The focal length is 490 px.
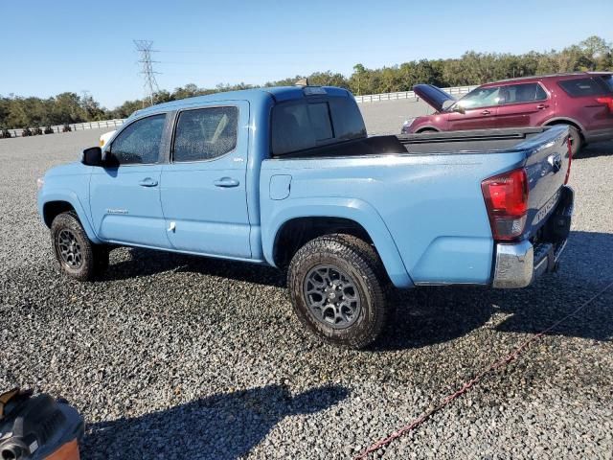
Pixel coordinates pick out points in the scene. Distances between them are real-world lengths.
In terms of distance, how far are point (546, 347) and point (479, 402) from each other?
0.85m

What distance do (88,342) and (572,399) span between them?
3467 millimetres

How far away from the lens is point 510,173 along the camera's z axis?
106 inches

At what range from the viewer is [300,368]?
10.9 feet

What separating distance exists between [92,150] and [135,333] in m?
1.82

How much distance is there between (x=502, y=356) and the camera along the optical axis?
3.26 meters

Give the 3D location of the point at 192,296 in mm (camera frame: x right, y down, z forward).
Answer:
(-1100, 640, 4668)

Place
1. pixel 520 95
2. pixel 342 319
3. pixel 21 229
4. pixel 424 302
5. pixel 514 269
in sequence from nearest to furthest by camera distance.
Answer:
pixel 514 269 → pixel 342 319 → pixel 424 302 → pixel 21 229 → pixel 520 95

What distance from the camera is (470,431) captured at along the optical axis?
2.58 meters

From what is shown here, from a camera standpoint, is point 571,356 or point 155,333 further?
point 155,333

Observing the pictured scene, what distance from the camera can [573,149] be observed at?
377 inches

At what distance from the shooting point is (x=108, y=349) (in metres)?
3.79

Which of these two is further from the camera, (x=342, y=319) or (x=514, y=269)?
(x=342, y=319)

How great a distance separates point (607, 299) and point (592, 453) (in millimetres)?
1942

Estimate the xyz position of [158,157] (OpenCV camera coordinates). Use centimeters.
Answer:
(-133, -65, 436)

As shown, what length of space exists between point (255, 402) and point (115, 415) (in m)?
0.85

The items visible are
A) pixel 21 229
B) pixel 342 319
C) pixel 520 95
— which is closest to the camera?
pixel 342 319

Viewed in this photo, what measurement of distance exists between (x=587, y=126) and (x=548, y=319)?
712cm

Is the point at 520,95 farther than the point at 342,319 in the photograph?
Yes

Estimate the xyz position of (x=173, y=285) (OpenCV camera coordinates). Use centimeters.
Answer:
(-136, 57, 500)

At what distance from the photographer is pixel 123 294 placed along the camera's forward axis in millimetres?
4852

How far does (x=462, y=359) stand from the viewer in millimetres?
3262

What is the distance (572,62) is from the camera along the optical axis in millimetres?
67875
